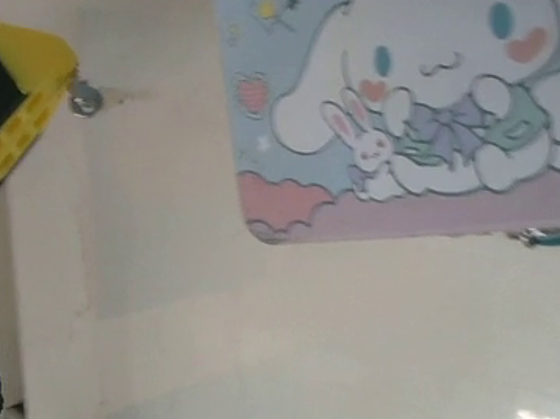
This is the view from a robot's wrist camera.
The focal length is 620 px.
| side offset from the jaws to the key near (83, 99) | Left by 6.7 in. |
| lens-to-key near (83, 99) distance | 19.5 in. |
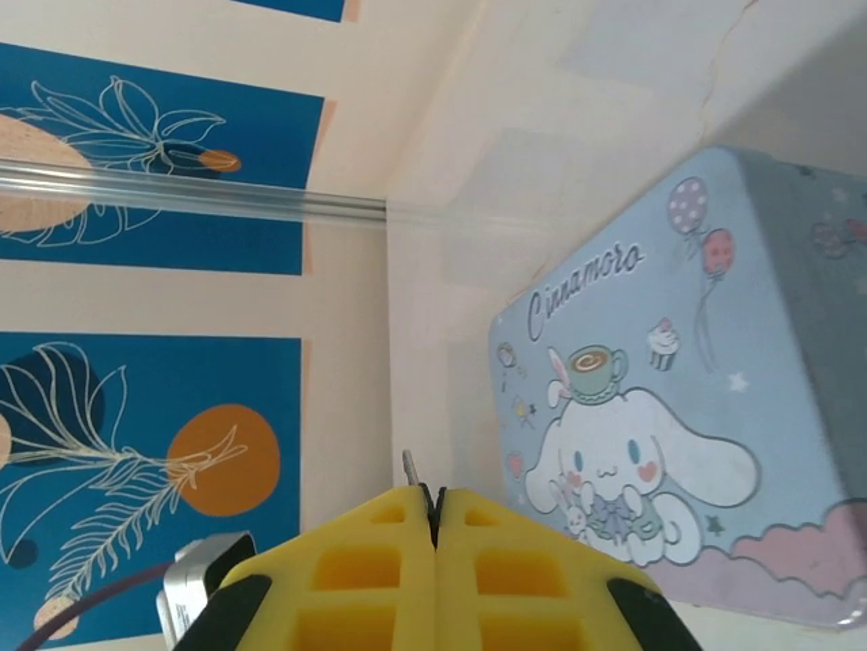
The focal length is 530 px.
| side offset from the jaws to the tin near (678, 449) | Right by 2.9 in. |
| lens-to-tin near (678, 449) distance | 6.4 in. |
